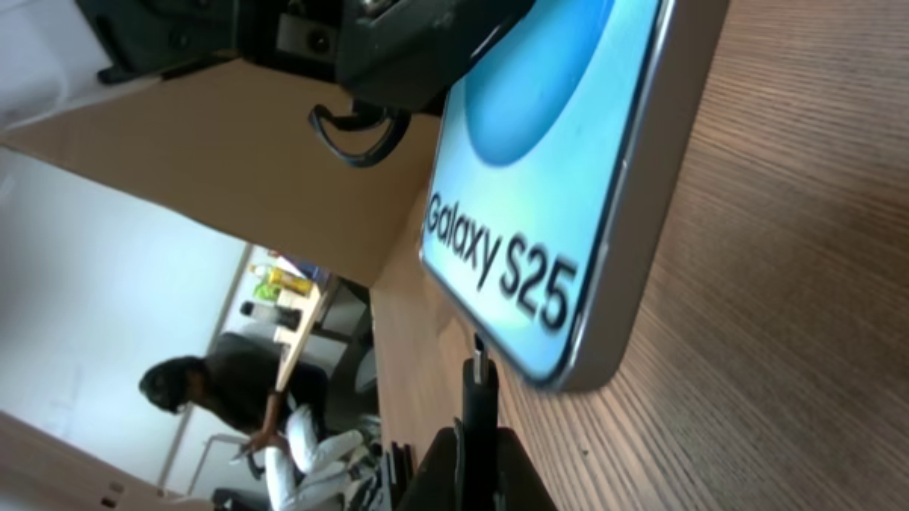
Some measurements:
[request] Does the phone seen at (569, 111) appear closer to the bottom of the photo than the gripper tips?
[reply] no
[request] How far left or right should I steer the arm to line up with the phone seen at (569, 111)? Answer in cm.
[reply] right: 1.1
